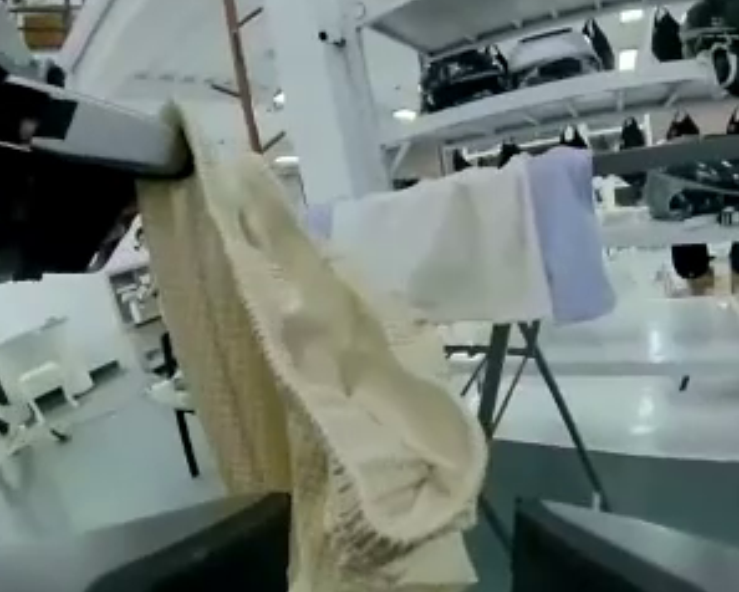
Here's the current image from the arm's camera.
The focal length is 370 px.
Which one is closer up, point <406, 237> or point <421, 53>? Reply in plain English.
Point <406, 237> and point <421, 53> differ in depth, and the closer of them is point <406, 237>.
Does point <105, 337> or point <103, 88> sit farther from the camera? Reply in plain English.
Of point <105, 337> and point <103, 88>, the one farther from the camera is point <105, 337>.
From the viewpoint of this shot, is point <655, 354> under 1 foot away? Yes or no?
no
